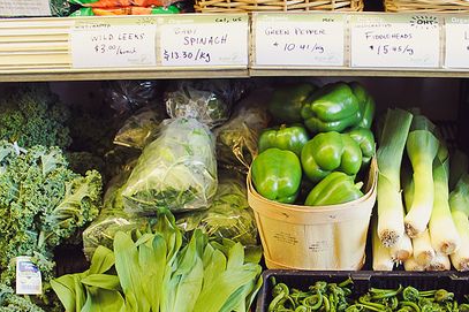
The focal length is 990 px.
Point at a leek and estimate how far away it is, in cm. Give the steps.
Location: (391, 176)
Edge pixels: (388, 246), (395, 108)
Size in the image = sqrt((395 - 388)^2 + (246 - 108)^2) = 138 px
Physical size ≈ 21.1 cm
Distance = focal length * physical size / size in the image = 990 * 21.1 / 138 = 151.4 cm
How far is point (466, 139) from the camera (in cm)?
171.2
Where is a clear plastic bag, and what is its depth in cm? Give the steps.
Location: (174, 170)
Edge pixels: (137, 213), (209, 129)
Size in the image = sqrt((209 - 137)^2 + (213 - 129)^2) = 111 px
Physical size ≈ 16.0 cm
Distance = focal length * physical size / size in the image = 990 * 16.0 / 111 = 142.7 cm
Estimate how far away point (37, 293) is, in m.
1.346
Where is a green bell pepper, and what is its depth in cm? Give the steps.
Location: (331, 156)
Edge pixels: (301, 160), (360, 151)
Size in the image = sqrt((360 - 301)^2 + (160 - 151)^2) = 60 px
Physical size ≈ 8.5 cm
Distance = focal length * physical size / size in the image = 990 * 8.5 / 60 = 140.2 cm
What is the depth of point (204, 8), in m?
1.322
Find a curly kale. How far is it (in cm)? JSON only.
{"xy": [23, 118], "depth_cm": 148.6}
